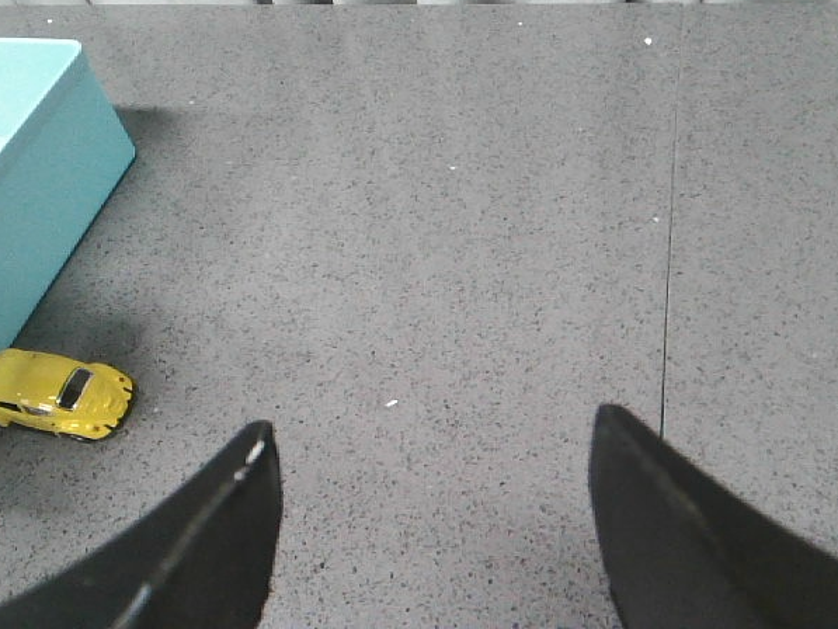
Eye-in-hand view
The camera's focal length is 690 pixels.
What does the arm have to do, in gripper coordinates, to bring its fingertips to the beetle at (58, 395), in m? 0.220m left; 0.136m down; 0.256m forward
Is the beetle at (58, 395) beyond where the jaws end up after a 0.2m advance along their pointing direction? yes
